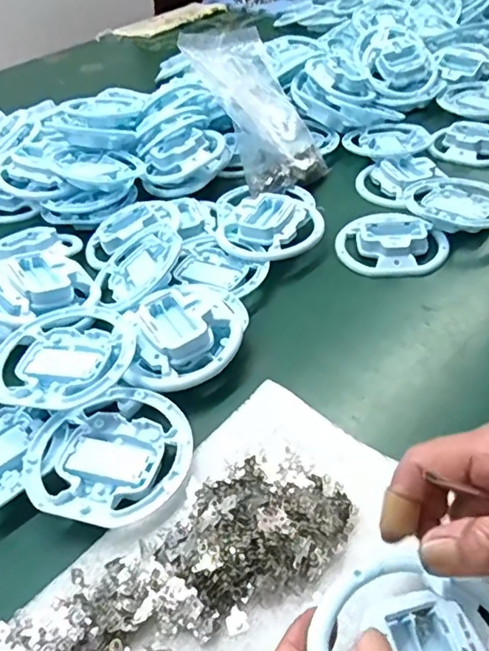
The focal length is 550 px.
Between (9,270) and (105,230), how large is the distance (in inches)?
5.12

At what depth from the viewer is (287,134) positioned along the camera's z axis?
2.104 ft

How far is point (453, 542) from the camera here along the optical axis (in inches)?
9.51

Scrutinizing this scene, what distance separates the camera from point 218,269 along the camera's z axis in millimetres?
527

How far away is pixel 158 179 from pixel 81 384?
12.66 inches

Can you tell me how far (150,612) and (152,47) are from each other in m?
1.149

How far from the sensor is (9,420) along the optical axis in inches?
16.30

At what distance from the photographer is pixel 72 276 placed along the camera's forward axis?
0.498m

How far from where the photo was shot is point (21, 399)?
39.2 centimetres

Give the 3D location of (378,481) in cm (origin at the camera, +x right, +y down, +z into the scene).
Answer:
(8.3, 9.7, 34.3)

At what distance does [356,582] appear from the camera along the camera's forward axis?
0.856 feet

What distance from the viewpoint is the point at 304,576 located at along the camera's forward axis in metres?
0.302

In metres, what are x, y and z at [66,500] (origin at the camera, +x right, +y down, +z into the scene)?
(-0.111, 0.108, 0.347)

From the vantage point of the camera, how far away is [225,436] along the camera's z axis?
38.1cm

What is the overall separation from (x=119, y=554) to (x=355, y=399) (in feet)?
0.628

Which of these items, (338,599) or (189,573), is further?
(189,573)

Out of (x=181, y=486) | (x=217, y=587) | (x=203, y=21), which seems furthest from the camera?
(x=203, y=21)

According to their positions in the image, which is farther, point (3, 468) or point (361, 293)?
point (361, 293)

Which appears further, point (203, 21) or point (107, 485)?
point (203, 21)

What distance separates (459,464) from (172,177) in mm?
480

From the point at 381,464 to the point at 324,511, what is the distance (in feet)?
0.178

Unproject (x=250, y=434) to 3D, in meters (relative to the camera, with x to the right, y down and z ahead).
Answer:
(0.004, 0.074, 0.378)

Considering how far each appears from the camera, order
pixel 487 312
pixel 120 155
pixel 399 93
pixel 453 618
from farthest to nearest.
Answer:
pixel 399 93
pixel 120 155
pixel 487 312
pixel 453 618
